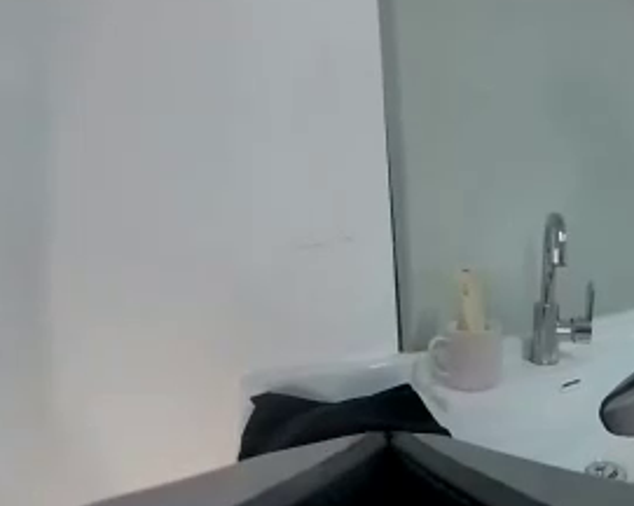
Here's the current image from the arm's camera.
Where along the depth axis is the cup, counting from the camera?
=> 46.6 cm
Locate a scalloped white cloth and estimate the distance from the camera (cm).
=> No scalloped white cloth in view, so I can't say.
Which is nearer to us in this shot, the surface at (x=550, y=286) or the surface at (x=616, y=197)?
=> the surface at (x=550, y=286)
